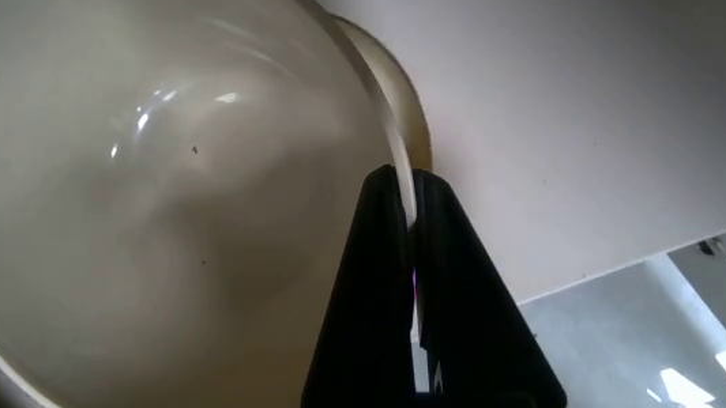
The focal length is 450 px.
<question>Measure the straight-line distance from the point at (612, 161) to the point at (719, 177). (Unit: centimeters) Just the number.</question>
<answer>3.8</answer>
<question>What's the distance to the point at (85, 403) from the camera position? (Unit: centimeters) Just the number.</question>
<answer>15.1</answer>
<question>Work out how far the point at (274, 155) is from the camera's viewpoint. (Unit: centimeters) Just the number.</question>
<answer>18.5</answer>
